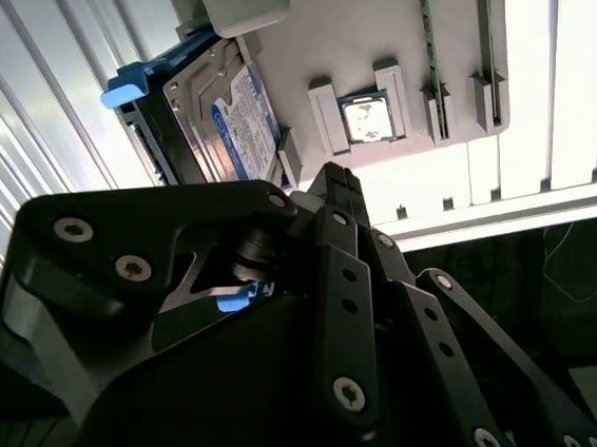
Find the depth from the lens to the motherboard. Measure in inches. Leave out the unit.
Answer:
Not in frame.
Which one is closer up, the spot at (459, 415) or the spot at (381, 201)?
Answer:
spot at (459, 415)
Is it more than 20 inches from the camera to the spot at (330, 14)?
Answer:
No.
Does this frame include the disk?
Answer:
Yes.
